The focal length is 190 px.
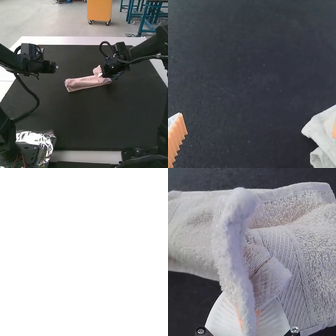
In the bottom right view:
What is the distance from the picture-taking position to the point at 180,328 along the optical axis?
209mm

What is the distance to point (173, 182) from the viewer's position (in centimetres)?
27.9

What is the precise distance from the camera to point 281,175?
0.22 meters

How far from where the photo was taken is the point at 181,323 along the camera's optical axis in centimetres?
21.0

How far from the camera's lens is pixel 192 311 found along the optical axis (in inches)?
8.22

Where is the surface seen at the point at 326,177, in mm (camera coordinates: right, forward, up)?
(91, 199, 91)

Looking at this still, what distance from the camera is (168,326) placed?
8.48 inches

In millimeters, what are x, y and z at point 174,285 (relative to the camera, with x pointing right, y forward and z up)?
(-98, 225, -42)

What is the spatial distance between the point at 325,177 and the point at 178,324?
0.26 m

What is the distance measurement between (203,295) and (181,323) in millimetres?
50

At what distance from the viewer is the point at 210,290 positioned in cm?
20.8

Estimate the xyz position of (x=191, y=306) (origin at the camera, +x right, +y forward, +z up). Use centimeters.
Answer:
(-7.2, 21.1, -6.4)

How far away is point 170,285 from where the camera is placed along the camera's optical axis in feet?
0.74

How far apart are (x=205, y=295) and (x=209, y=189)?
13.9 cm

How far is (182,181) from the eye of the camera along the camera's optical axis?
271 millimetres
